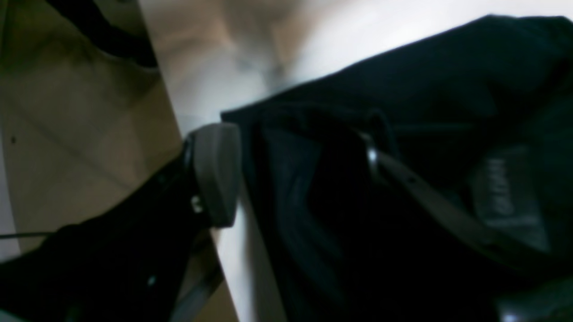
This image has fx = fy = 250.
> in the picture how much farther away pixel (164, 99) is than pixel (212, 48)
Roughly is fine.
Approximately 799 mm.
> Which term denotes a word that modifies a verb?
An adverb.
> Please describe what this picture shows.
Dark, crumpled fabric lies on a pale surface beside a brown area, with dark gripper-like parts in the foreground.
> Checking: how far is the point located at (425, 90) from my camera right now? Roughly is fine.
135 mm.
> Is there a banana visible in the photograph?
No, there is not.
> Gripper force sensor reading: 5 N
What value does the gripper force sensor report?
5 N
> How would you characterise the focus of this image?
The image is blurry, particularly in the foreground.
